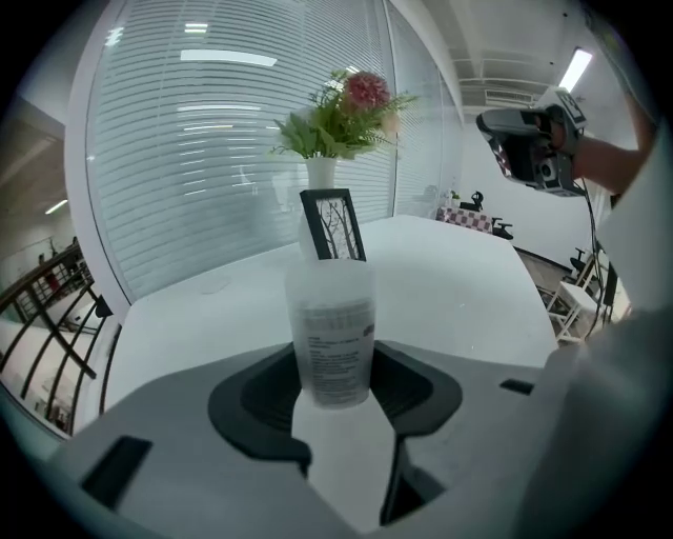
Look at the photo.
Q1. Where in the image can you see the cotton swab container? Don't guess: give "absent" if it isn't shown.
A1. (333, 327)

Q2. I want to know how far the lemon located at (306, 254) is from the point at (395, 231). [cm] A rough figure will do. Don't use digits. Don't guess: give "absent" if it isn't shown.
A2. absent

